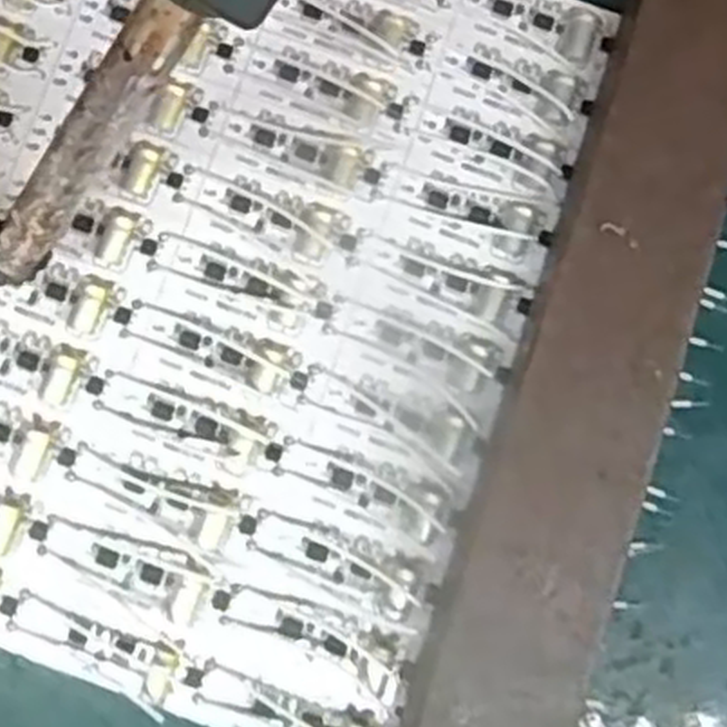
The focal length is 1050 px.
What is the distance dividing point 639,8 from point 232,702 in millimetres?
192

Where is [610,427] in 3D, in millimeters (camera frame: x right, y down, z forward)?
(55, 13, 246)

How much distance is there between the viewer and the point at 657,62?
0.818 feet

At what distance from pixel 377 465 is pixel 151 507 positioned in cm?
5.5

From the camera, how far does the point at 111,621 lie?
10.00 inches

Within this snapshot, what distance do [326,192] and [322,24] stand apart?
1.74 inches

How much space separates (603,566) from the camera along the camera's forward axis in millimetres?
247

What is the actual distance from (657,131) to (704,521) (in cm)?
9.4

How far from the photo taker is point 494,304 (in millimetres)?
259

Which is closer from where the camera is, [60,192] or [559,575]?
[60,192]

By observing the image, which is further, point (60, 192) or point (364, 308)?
point (364, 308)

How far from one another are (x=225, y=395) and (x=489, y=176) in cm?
8.5

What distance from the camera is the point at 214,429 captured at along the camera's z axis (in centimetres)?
25.5

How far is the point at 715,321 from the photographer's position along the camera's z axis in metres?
0.266

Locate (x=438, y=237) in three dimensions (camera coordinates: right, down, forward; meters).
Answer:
(0.019, -0.032, 0.260)

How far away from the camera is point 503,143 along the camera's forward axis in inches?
10.23

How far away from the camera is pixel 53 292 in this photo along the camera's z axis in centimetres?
25.4

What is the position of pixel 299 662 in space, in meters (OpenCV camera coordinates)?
(-0.015, 0.067, 0.256)

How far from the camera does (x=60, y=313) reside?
0.835ft

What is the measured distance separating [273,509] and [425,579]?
0.039 meters
